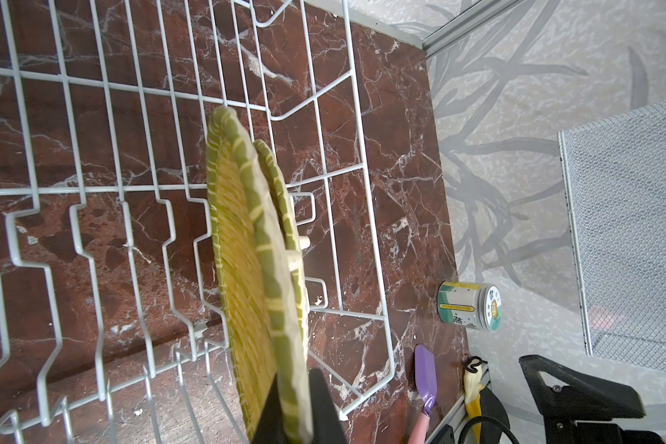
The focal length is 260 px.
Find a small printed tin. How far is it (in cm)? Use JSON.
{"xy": [469, 303], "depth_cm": 49.1}
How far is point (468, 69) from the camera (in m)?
0.586
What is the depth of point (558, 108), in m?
0.487
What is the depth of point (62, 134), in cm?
21.5
